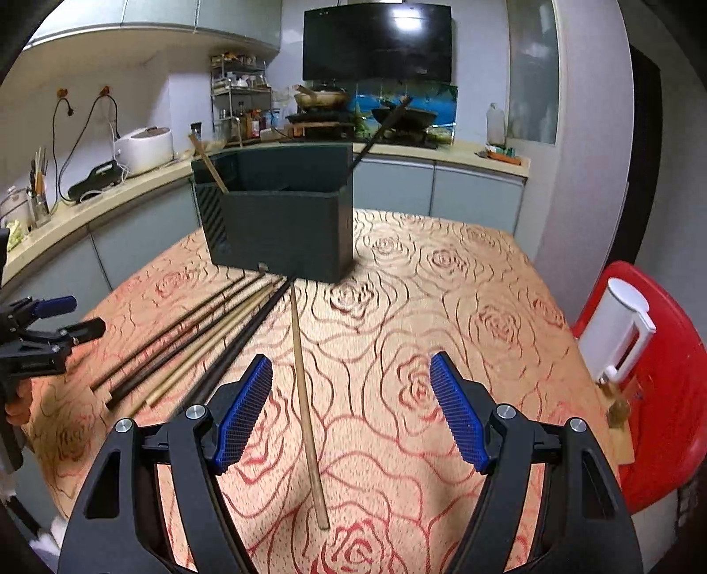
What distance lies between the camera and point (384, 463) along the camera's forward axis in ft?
0.517

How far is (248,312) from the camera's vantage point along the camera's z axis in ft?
0.941

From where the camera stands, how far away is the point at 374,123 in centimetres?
141.2

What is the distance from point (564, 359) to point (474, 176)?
925 mm

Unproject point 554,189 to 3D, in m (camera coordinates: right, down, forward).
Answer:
(0.634, -0.313, 0.630)

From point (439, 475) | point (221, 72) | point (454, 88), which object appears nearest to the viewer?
point (439, 475)

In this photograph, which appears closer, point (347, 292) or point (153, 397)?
point (153, 397)

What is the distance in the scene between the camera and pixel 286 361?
0.770 feet

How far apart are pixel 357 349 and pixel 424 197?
0.964m

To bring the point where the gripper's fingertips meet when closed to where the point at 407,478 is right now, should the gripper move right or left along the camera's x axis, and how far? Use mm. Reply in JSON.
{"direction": "right", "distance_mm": 36}

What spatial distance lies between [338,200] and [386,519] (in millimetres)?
289

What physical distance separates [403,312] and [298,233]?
0.150m

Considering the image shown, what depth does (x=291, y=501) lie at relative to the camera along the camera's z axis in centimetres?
13.2

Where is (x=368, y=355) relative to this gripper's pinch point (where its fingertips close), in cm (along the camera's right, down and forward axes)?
(1.5, 2.3, 11.4)

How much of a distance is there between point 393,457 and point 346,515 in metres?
0.054

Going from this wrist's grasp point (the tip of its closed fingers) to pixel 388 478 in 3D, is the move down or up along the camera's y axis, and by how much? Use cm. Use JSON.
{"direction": "down", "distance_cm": 8.9}

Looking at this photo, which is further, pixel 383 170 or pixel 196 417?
pixel 383 170

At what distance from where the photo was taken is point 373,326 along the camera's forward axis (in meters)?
0.274

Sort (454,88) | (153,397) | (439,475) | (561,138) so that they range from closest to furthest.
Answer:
1. (439,475)
2. (153,397)
3. (561,138)
4. (454,88)

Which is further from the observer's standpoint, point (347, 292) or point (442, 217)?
point (442, 217)

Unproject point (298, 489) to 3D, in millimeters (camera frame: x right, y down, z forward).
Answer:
(-35, 130, 140)

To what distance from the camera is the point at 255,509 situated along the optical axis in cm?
12.4

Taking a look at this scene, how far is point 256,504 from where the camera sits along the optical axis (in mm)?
127

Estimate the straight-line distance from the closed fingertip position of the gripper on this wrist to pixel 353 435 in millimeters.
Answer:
83

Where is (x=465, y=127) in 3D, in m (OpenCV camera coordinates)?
(0.656, -0.935, 1.263)

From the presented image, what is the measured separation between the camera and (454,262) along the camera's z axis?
0.388 m

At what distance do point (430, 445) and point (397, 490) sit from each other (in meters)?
0.042
